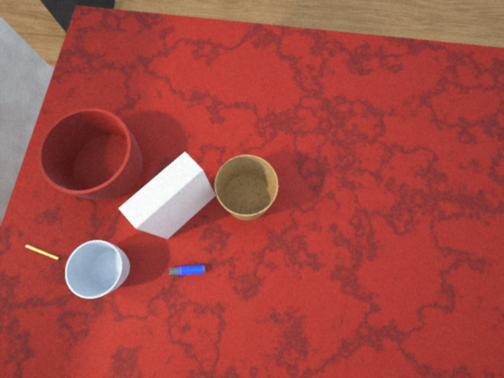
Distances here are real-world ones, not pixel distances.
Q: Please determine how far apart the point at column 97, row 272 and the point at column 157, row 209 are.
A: About 6.4 inches.
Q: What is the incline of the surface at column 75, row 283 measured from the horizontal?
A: About 84 degrees.
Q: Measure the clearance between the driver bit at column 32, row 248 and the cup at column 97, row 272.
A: About 1.8 inches.
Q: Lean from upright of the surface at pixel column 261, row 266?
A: About 90 degrees.
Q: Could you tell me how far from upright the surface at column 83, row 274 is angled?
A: About 14 degrees.
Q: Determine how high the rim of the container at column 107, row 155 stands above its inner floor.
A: About 2.3 inches.
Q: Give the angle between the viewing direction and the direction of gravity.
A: About 15 degrees.
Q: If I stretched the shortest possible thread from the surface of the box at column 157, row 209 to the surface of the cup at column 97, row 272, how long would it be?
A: About 1.7 inches.
